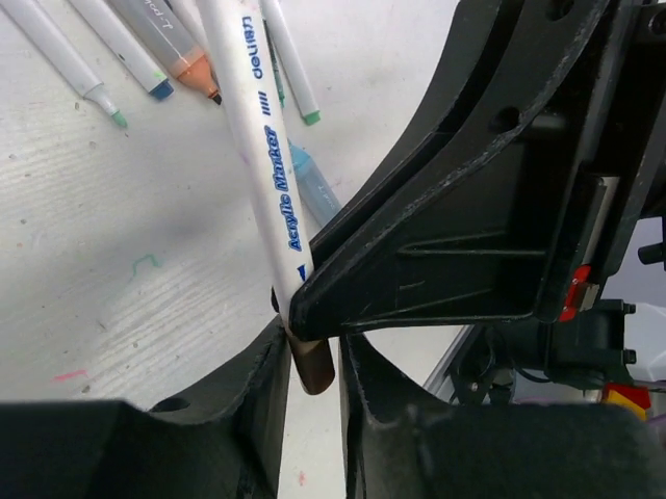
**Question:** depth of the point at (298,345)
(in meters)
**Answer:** approximately 0.121 meters

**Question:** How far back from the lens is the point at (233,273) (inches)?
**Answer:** approximately 9.8 inches

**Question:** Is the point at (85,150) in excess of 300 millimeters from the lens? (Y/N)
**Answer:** N

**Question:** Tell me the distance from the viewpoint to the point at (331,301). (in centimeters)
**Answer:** approximately 11.1 centimeters

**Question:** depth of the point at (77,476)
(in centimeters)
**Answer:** approximately 3.2 centimeters

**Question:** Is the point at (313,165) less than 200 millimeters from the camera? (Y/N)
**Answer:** N

